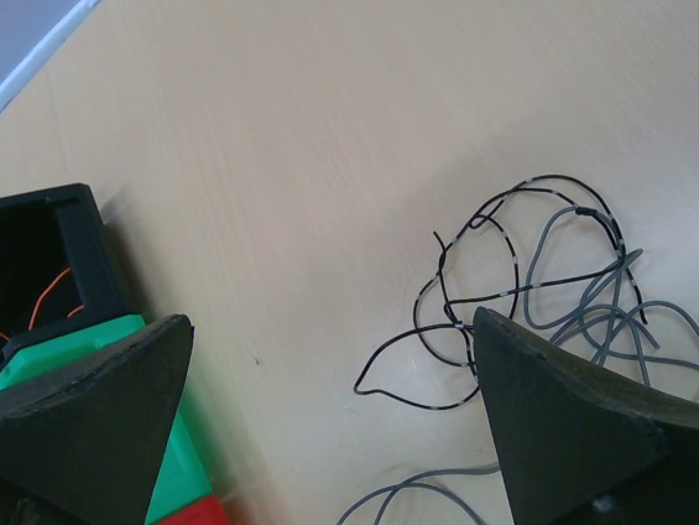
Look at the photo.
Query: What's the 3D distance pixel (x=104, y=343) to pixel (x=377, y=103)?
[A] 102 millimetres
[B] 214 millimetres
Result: B
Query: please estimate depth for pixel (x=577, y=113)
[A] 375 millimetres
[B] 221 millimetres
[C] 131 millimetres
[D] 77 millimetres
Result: B
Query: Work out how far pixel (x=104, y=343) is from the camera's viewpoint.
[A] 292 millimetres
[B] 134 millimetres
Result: A
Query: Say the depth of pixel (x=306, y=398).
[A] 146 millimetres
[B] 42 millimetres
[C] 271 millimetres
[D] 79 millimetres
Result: C
